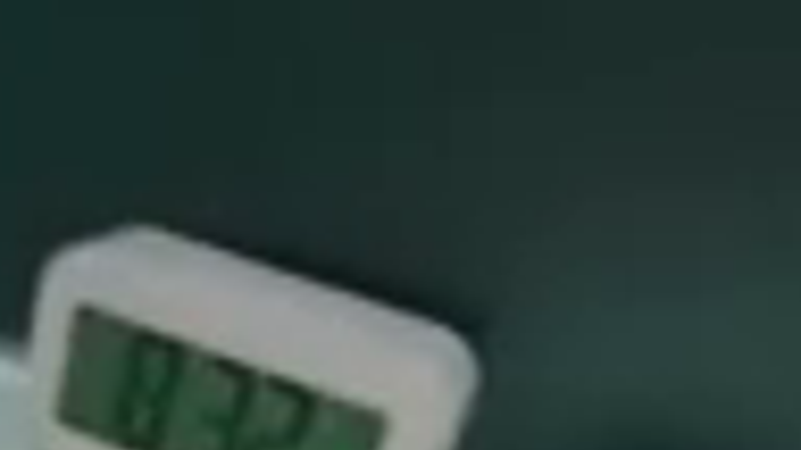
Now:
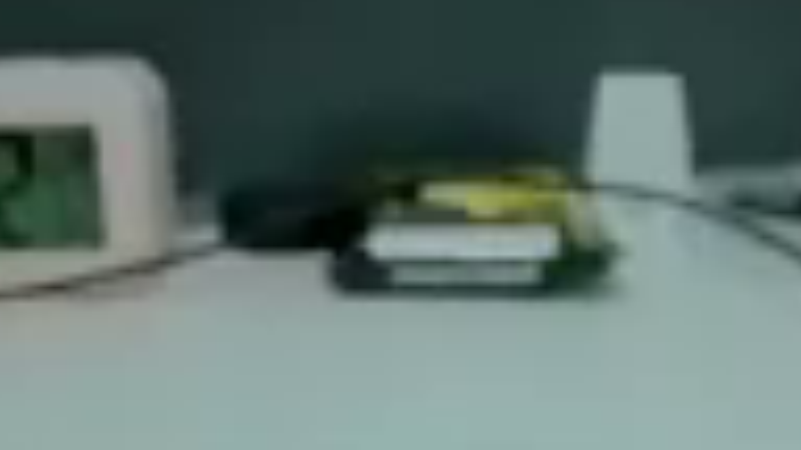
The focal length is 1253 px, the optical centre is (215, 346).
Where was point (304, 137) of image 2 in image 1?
[598, 427]
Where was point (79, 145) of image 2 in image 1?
[364, 427]
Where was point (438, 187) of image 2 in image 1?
out of view
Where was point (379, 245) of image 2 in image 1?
out of view
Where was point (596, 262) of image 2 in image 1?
out of view
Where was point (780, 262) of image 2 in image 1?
out of view
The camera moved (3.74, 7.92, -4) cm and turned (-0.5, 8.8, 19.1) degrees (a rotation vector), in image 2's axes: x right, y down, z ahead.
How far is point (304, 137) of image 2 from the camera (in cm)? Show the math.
Same point in image 1: (598, 427)
Lens distortion: too large to triangulate
Depth by eye ≈ 46.7 cm
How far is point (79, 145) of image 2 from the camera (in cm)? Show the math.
Same point in image 1: (364, 427)
Lens distortion: small
With the camera's turn undone = (364, 427) rotated by (0.5, -8.8, -19.1) degrees = (191, 395)
Shift in y = 395 - 145 = 250 px
Pixels from centre = 395 - 346 = 49 px
Depth = (focal length * move down - pixels from centre * move ahead) / shift = (1253 * 7.92 - 49 * (-4)) / 250 = (9923.76 - (-196)) / 250 = 10119.76 / 250 = 40.5 cm
